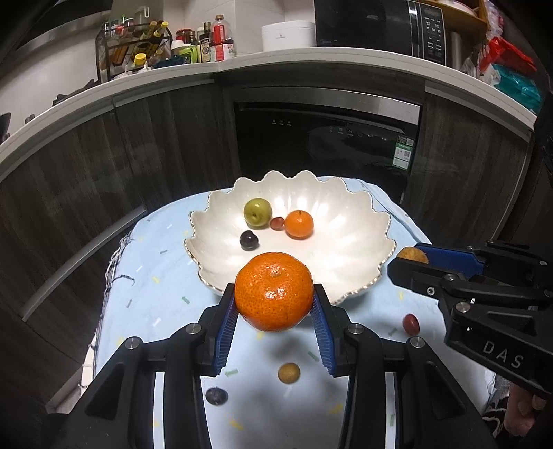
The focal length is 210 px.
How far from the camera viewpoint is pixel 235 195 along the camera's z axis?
14.28 inches

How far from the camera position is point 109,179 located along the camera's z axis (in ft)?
1.410

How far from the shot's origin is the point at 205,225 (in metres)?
0.307

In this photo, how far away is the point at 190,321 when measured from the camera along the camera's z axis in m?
0.235

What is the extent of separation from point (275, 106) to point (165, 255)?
520 millimetres

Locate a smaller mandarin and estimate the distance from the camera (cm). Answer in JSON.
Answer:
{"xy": [299, 224], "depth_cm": 32.0}

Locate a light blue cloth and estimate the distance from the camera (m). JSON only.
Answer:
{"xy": [156, 276], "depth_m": 0.289}

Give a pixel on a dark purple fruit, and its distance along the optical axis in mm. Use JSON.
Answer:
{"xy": [249, 240], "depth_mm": 314}

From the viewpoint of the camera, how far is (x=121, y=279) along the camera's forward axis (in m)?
0.275

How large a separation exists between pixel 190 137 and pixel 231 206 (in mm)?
416

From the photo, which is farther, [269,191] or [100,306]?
[100,306]

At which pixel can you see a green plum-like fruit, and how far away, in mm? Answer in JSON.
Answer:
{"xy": [258, 213], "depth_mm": 338}

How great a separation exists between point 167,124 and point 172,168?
14.5cm

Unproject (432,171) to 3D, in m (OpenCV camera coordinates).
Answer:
(0.393, -0.157, 0.398)

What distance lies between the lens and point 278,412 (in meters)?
0.154

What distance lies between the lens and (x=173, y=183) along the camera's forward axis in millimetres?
624

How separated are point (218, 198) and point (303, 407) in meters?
0.320

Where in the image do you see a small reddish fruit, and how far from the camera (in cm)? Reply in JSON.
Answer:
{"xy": [277, 222], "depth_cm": 34.3}

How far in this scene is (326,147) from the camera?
552mm

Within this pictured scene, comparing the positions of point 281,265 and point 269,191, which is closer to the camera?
point 281,265

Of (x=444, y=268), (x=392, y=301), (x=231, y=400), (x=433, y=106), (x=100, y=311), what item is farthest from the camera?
(x=100, y=311)

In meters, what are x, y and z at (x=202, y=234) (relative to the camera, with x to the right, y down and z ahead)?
(-0.103, -0.001, 0.291)

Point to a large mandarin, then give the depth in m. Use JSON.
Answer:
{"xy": [274, 291], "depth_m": 0.097}
